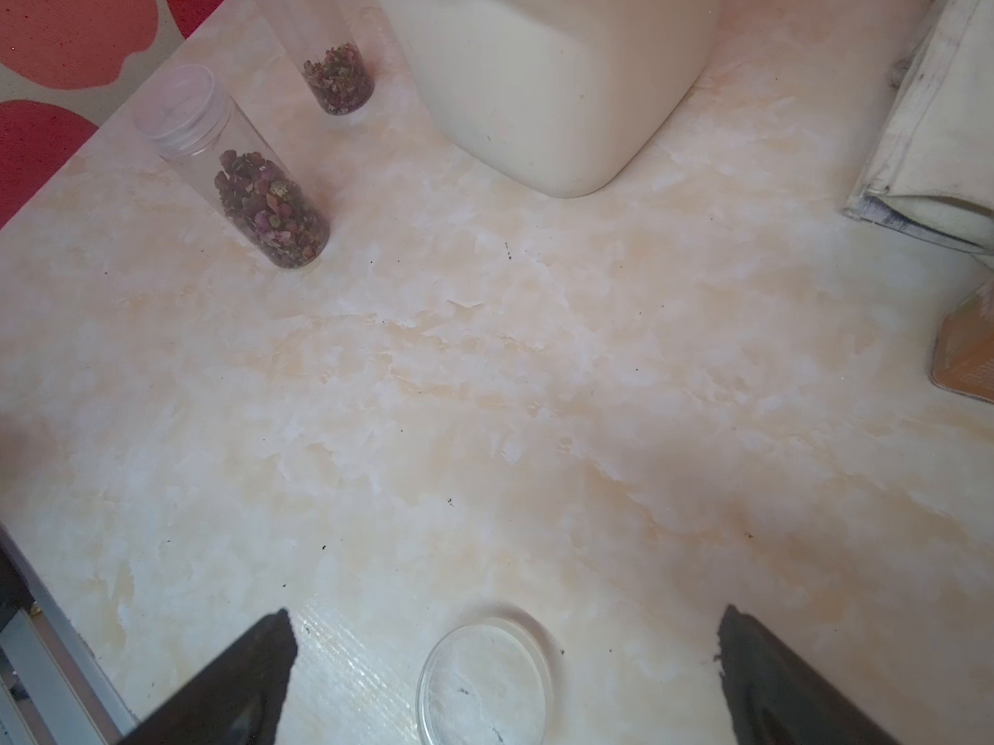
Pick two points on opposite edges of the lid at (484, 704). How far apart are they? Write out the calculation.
Physical size: about 6.7 cm
Opposite edges: (418, 687), (548, 721)
Size in pixels = sqrt((548 - 418)^2 + (721 - 687)^2) = 134 px
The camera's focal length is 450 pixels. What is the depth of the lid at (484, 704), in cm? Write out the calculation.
Distance from the camera = focal length * physical size / size in pixels = 450 * 6.7 / 134 = 22.5 cm
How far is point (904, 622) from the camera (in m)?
0.200
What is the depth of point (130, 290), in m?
0.390
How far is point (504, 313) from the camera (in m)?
0.301
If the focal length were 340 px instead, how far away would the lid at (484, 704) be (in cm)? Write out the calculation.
Distance from the camera = focal length * physical size / size in pixels = 340 * 6.7 / 134 = 17.0 cm
